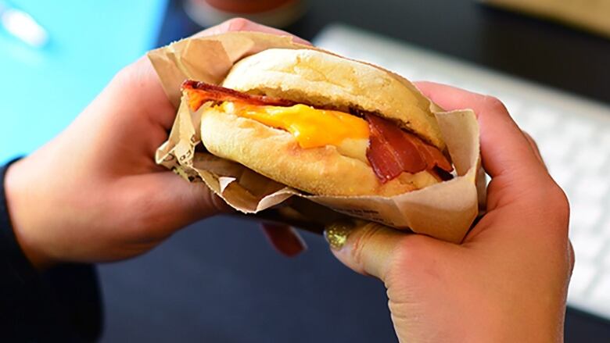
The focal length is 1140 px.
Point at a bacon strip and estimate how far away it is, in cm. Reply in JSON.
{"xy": [382, 138], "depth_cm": 45.5}
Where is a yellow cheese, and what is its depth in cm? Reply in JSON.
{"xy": [305, 122], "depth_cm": 44.7}
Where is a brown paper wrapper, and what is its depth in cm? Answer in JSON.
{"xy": [266, 194], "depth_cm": 48.5}
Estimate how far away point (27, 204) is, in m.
0.556
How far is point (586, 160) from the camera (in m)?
0.688
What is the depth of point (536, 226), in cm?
46.7
